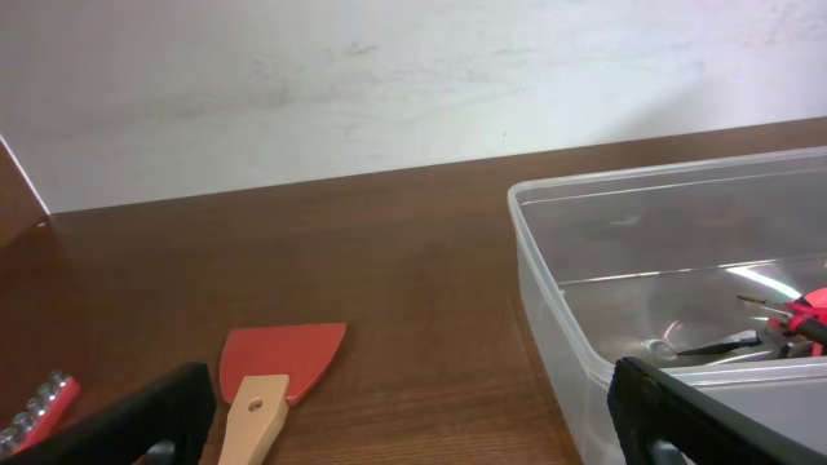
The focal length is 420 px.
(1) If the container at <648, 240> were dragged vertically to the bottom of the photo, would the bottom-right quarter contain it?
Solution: yes
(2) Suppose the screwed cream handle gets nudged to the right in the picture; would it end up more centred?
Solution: yes
